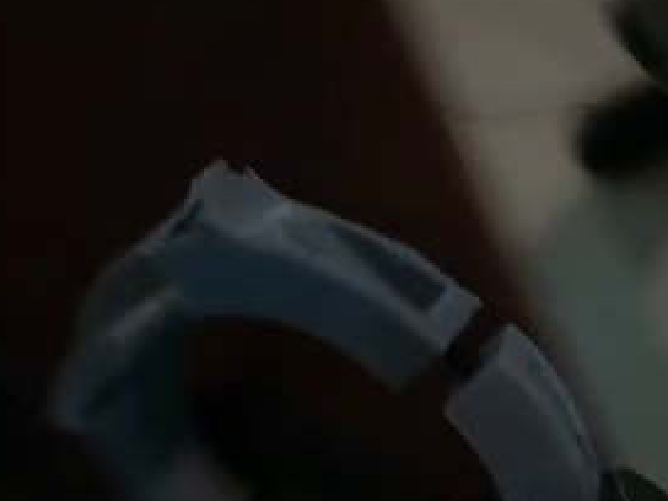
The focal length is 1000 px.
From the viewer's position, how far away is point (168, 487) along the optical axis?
10.7 centimetres

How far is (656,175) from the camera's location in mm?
767

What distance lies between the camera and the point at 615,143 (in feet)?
2.557

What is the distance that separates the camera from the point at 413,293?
0.092m

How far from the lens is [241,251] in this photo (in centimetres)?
9.2

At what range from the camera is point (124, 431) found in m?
0.105

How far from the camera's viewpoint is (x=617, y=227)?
0.768 meters

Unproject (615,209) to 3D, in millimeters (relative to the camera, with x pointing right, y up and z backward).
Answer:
(219, 32, -771)

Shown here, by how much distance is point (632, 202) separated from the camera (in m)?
0.769

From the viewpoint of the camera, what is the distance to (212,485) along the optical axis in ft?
0.368
